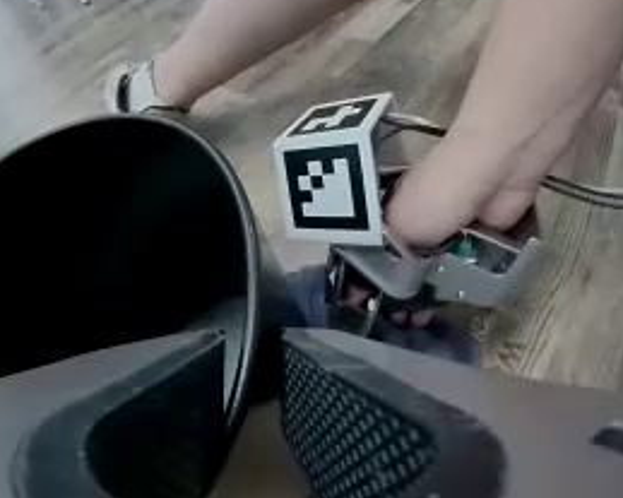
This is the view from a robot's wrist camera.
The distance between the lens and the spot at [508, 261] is 21 cm.
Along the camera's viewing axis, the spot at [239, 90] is 58 cm out.
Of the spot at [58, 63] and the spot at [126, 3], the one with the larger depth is the spot at [126, 3].
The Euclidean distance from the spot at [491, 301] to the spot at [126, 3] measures 149 cm.
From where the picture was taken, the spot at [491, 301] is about 22 cm away.
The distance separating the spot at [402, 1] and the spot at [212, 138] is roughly 52 cm.
